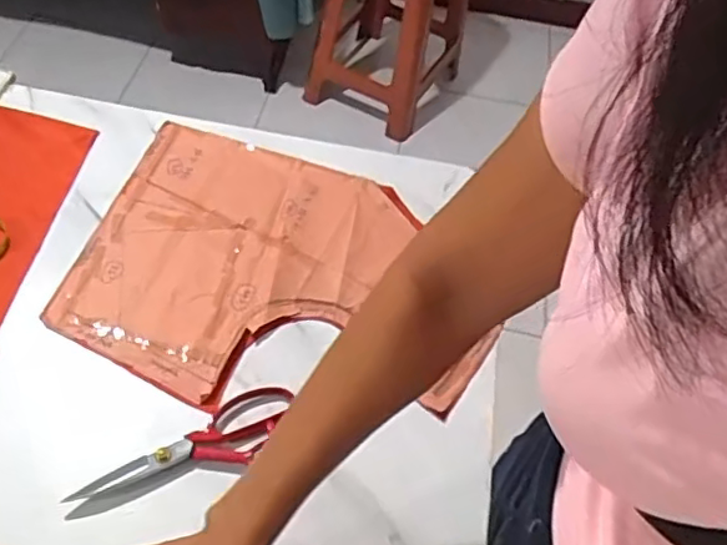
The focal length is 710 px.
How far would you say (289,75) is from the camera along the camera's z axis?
76.73 inches

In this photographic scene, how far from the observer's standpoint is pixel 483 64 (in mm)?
2120

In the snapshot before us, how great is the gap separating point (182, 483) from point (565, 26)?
208.6cm

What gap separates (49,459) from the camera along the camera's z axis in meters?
0.561

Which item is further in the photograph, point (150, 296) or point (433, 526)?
point (150, 296)

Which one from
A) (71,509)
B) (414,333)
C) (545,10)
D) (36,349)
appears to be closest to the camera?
(414,333)

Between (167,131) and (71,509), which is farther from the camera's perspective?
(167,131)

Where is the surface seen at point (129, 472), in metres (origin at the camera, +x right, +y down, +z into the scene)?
(-0.190, 0.162, 0.555)

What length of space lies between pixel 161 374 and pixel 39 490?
5.44 inches

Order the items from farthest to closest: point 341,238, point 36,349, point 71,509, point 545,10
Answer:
point 545,10
point 341,238
point 36,349
point 71,509

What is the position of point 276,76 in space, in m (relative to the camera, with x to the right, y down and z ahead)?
(-0.245, -0.547, 1.955)

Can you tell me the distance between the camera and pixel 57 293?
0.653 m

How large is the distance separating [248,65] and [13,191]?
128.7 centimetres

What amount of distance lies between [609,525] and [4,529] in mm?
440

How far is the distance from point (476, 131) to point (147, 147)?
1504mm

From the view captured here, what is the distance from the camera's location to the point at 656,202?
198 millimetres

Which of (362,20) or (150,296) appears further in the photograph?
(362,20)

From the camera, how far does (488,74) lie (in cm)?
213.5

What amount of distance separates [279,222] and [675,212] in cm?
57.4

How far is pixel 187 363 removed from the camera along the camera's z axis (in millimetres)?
632

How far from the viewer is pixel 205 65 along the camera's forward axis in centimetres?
189.3

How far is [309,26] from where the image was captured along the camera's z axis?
1.770 metres

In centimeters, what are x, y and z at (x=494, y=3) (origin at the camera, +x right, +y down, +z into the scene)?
(37.9, -79.5, 214.6)
